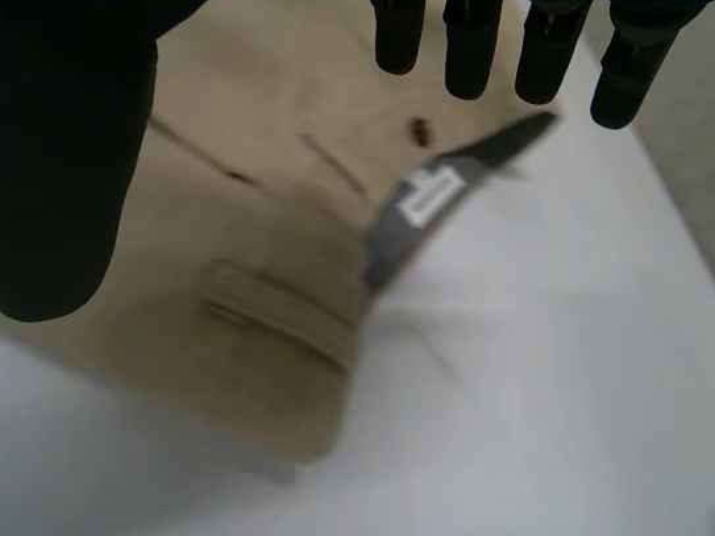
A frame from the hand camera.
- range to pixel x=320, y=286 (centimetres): 23
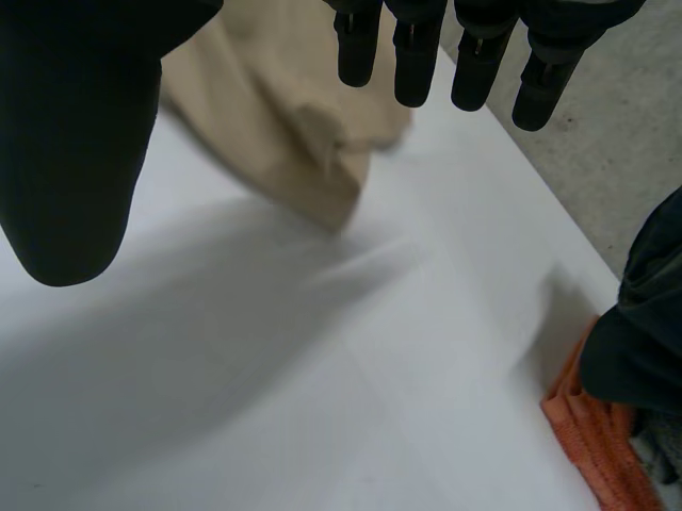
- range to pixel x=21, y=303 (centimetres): 15
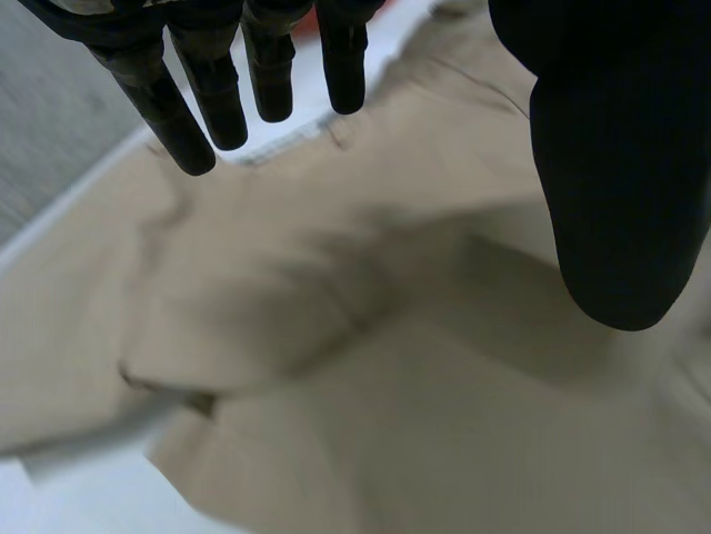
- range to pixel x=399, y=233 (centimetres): 30
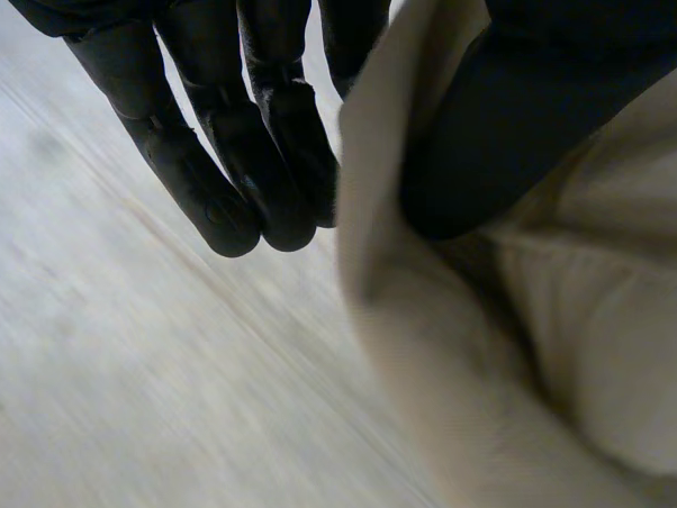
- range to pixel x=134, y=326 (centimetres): 54
